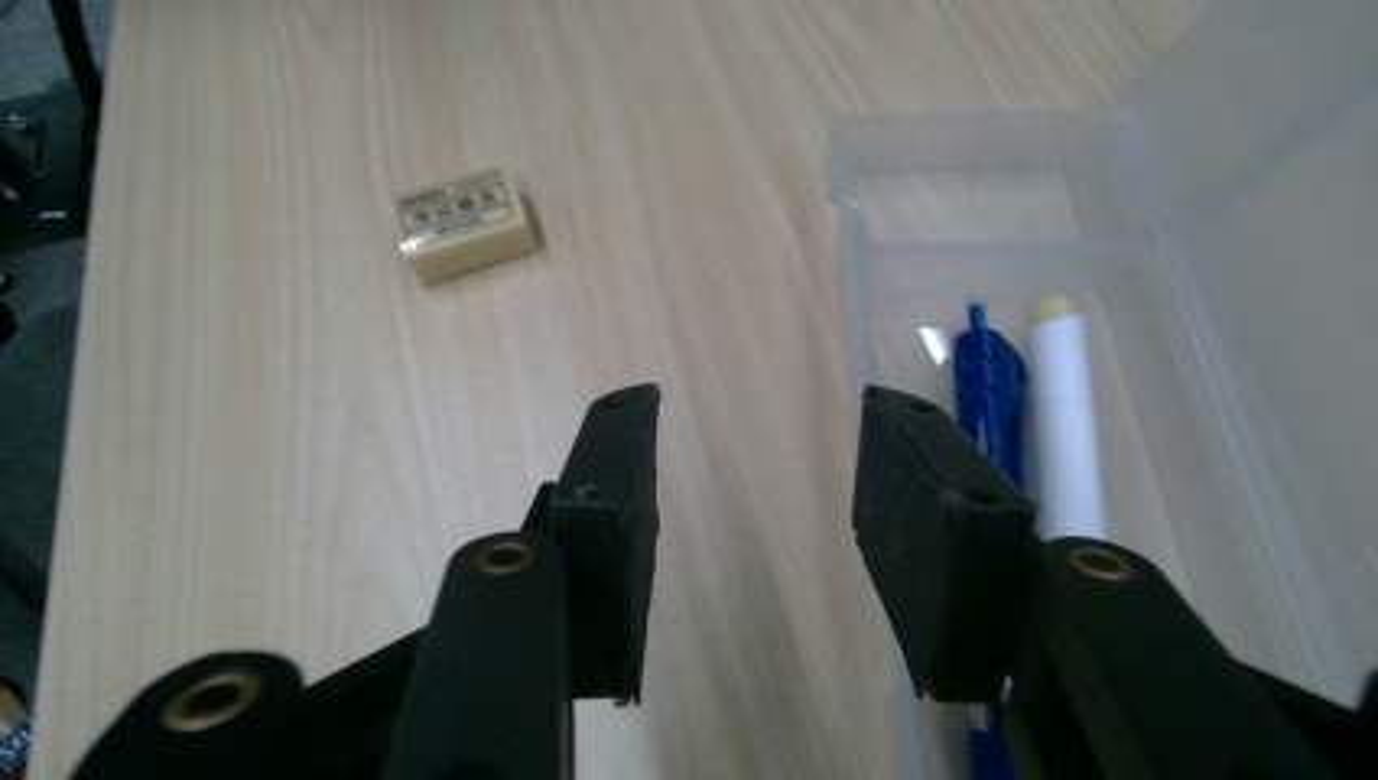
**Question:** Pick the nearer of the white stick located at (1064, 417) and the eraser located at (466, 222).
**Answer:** the white stick

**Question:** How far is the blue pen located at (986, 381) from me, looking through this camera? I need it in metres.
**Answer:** 0.160 m

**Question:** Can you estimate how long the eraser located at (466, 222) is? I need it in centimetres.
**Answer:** 3.2 cm

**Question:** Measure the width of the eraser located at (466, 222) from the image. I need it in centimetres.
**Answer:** 2.2 cm

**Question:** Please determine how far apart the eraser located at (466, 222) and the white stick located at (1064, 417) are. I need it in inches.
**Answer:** 5.9 in

